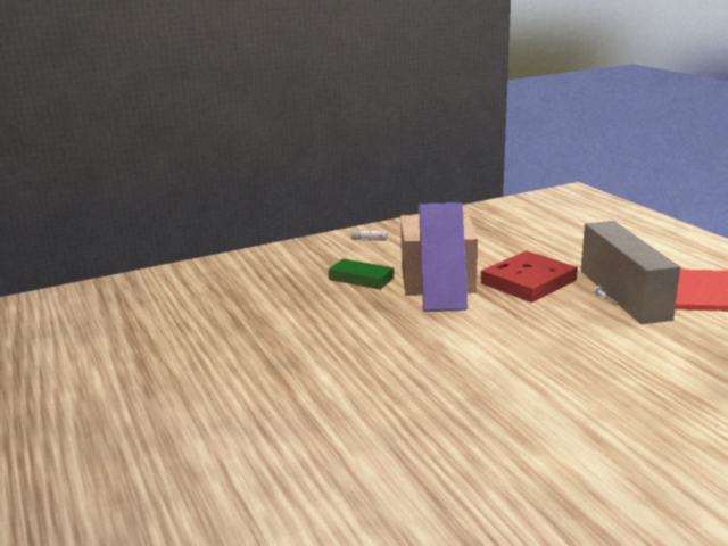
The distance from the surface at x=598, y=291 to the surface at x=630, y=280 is 0.057 m.
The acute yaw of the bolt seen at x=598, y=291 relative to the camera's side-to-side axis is 73 deg.
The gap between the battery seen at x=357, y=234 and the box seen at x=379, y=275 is 0.098 m.
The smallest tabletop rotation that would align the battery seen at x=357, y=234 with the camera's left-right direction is 10 deg.
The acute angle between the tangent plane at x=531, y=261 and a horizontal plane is 3 deg.
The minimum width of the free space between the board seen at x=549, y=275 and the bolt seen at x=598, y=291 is 0.038 m.
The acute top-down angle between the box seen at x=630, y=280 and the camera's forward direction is 10 deg.
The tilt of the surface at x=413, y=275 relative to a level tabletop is 90 deg.
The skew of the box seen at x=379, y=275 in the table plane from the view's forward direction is 61 deg.
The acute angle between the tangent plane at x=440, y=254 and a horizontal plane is 57 deg.
